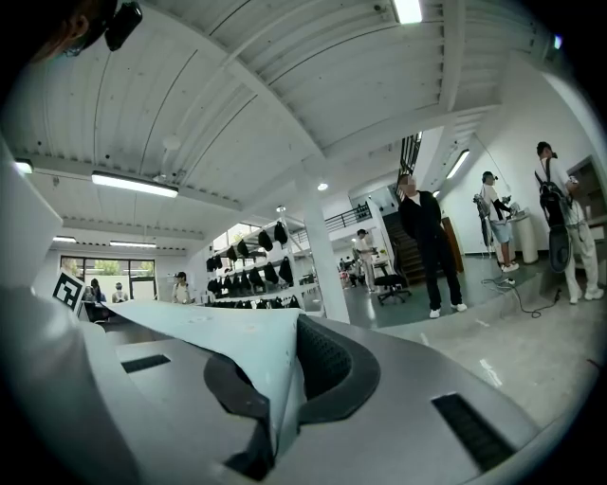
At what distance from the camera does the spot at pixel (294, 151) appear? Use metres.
1.842 metres
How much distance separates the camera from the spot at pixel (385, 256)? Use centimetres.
317.6 centimetres
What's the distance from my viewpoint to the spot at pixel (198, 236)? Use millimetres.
3512 millimetres
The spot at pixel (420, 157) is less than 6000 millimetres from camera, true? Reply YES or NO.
YES
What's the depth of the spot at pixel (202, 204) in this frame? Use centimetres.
213.0 centimetres
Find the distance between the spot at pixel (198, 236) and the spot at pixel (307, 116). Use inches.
152.0 inches
